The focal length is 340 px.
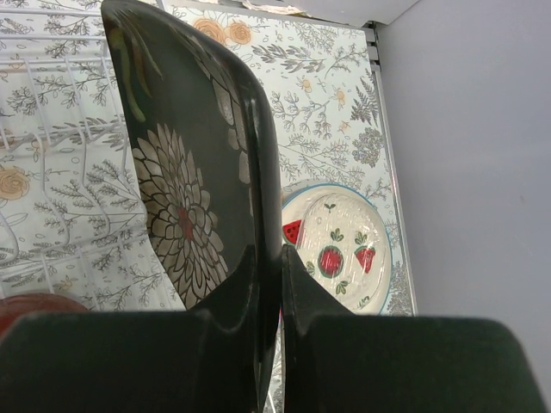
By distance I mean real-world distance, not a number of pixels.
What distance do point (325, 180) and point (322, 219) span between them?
5.7 cm

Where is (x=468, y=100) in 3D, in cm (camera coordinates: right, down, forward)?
(25.8, -14.7, 44.8)

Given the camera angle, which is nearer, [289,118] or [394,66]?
[289,118]

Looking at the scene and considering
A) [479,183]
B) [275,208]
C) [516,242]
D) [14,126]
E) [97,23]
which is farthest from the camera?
[479,183]

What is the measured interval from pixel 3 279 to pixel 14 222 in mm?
48

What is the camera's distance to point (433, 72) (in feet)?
1.59

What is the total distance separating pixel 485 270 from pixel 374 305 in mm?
161

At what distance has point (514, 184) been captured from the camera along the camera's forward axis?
0.41m

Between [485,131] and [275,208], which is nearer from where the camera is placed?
[275,208]

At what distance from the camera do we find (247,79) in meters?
0.12

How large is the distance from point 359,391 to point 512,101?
1.607 ft

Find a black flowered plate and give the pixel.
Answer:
[199,172]

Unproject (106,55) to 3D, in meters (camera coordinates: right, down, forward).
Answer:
(-0.169, -0.154, 0.333)

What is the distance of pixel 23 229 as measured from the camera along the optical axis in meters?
0.29

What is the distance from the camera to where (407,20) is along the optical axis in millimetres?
508

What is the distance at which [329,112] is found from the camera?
46.5 cm

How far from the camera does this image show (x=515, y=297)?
0.43 meters

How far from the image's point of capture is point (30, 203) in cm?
29.4
